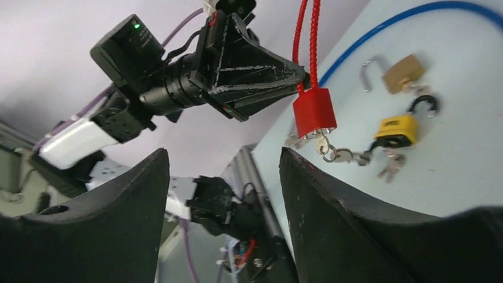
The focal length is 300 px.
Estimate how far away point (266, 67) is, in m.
0.265
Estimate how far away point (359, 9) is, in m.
0.762
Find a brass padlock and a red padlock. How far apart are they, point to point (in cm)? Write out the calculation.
Brass padlock: pixel (406, 72), depth ~ 44.6 cm
Red padlock: pixel (315, 118), depth ~ 21.2 cm
Offset across the image ~ 22.2 cm
Depth offset = 44.6 - 21.2 = 23.4 cm
Distance = sqrt(offset across the image**2 + depth offset**2) = sqrt(22.2**2 + 23.4**2) = 32.3 cm
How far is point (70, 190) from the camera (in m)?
0.519
